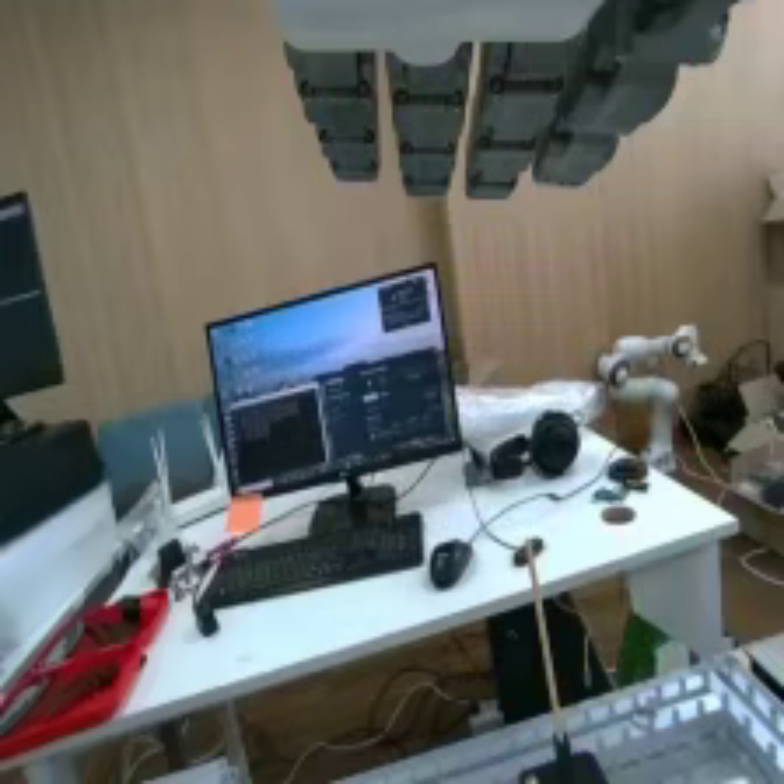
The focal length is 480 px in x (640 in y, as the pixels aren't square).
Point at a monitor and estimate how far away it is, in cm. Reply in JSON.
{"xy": [348, 383], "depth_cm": 108.4}
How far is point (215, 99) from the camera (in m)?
2.556
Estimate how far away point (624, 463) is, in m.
1.010
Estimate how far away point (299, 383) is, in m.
1.092
